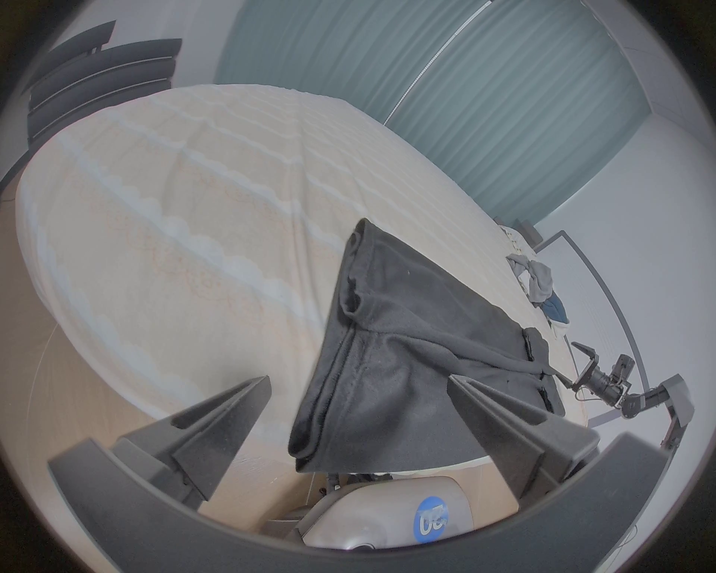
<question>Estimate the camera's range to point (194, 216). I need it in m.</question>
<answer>0.104 metres.</answer>
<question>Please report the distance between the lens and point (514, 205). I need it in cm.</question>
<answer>Roughly 141.8 centimetres from the viewpoint.</answer>
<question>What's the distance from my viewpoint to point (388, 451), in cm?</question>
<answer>9.4 centimetres, roughly.</answer>
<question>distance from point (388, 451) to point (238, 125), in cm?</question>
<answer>About 37.4 centimetres.</answer>
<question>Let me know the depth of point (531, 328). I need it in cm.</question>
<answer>Maybe 33.7 centimetres.</answer>
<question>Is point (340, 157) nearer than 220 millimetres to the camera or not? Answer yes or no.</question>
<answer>No.</answer>
